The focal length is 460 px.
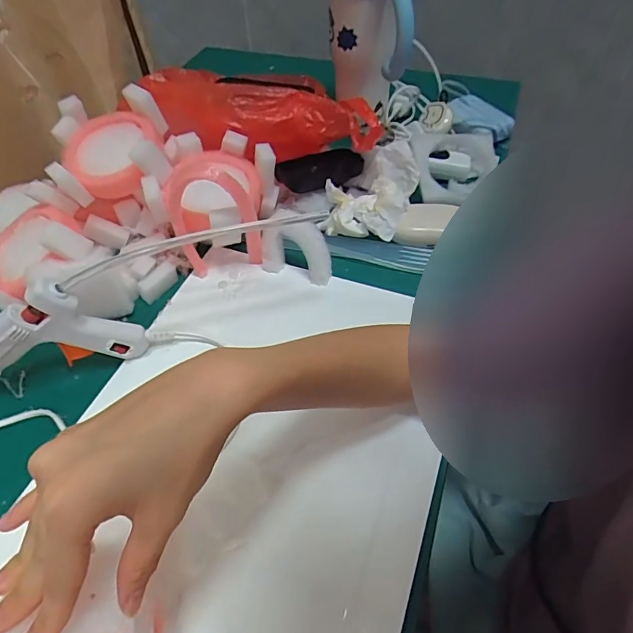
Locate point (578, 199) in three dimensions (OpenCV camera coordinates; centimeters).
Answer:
(62.9, -28.0, 109.6)

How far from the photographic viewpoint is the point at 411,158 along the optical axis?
0.547m

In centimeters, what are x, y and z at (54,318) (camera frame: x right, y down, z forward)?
(-21.1, 0.1, 36.9)

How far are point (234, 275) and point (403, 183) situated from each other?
9.17 inches

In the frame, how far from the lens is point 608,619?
279 millimetres

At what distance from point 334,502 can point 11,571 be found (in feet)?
0.689

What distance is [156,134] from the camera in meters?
0.500

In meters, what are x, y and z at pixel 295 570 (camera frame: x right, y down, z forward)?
(-0.015, 0.180, 0.323)

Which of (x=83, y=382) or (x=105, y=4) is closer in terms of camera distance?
(x=83, y=382)

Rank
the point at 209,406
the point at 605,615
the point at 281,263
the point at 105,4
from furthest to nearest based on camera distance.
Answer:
the point at 105,4
the point at 281,263
the point at 605,615
the point at 209,406

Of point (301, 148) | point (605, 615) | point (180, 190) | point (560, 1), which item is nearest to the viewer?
point (605, 615)

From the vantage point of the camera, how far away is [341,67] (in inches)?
24.38

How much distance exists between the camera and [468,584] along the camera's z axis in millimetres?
466

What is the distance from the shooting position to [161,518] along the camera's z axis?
7.58 inches

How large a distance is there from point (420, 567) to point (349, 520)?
0.058 meters

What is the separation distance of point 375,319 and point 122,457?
0.338 m

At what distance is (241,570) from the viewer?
320mm

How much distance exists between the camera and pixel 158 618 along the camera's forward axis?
0.295 meters

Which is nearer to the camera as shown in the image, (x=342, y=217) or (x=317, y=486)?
(x=317, y=486)

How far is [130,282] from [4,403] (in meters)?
0.159

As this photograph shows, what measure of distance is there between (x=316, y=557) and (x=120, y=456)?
0.205 meters

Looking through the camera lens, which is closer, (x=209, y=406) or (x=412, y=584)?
(x=209, y=406)

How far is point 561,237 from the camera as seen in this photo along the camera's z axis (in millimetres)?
1176
